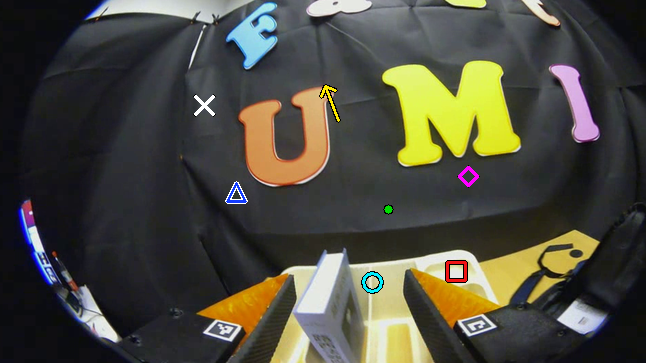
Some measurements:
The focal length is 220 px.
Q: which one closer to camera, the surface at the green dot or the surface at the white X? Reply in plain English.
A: Comparing how far the surface at the green dot and the surface at the white X are from the camera, the nearer is the surface at the green dot.
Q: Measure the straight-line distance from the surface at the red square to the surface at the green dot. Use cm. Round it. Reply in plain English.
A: A straight line from the surface at the red square to the surface at the green dot would be 26 cm long.
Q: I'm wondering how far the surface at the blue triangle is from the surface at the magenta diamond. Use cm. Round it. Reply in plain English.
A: The segment joining the surface at the magenta diamond and the surface at the blue triangle has a length of 66 cm.
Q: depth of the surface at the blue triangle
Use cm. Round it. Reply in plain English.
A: From the viewpoint of this photo, the surface at the blue triangle is 63 cm away.
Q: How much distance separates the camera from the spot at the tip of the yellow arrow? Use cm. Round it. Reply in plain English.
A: The range from the camera to the spot at the tip of the yellow arrow is 54 cm.
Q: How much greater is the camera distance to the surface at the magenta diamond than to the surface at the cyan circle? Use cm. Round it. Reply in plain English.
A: Depth-wise, the surface at the magenta diamond exceeds the surface at the cyan circle by 11 cm.
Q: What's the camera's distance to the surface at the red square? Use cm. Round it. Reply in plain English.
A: From the look of it, the surface at the red square is 27 cm from the camera.
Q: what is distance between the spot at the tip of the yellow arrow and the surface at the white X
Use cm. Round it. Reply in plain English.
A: The vector from the spot at the tip of the yellow arrow to the surface at the white X has a length of 45 cm.
